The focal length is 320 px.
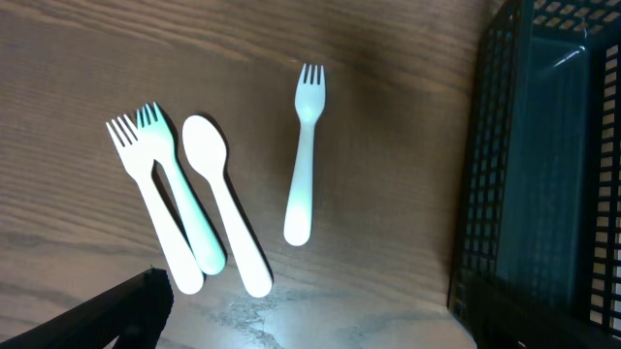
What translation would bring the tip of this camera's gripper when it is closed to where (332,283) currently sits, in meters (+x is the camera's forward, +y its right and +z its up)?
(0.167, 0.017, -0.057)

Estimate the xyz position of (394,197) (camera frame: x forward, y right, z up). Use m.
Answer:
(0.273, 0.070, -0.019)

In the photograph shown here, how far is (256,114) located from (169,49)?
103 millimetres

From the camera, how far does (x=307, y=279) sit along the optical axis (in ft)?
0.862

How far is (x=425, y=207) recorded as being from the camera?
0.272 meters

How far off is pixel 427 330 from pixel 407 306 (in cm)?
2.5

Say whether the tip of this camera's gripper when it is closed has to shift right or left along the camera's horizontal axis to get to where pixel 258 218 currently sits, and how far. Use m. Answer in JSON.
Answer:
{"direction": "left", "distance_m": 0.045}

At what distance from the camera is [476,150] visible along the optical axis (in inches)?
10.05

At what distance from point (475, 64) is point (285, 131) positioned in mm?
187

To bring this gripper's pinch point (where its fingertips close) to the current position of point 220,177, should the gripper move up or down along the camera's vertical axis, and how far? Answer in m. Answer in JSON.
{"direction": "up", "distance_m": 0.032}

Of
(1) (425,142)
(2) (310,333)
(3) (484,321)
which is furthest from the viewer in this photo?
(1) (425,142)

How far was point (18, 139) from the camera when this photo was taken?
10.84 inches

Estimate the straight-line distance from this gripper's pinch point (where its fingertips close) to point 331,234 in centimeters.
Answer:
17.4

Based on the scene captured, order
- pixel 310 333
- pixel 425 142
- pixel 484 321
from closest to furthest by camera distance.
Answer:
pixel 484 321, pixel 310 333, pixel 425 142

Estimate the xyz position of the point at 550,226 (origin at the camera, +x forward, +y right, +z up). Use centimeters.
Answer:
(26.8, 20.4, -4.4)

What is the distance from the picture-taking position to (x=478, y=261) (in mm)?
221

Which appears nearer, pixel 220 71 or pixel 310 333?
pixel 310 333

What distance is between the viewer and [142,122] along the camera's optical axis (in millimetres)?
270

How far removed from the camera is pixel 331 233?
0.268m

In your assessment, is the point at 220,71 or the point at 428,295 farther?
the point at 220,71

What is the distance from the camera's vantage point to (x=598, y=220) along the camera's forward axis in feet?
0.828

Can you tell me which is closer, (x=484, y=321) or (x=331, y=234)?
(x=484, y=321)

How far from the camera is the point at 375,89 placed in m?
0.286

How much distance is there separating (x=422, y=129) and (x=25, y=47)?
1.214 feet

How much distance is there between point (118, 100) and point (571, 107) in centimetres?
40.8

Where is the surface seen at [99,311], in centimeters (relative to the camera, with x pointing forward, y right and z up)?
(6.8, -4.7, -3.0)

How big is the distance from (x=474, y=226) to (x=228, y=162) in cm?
20.5
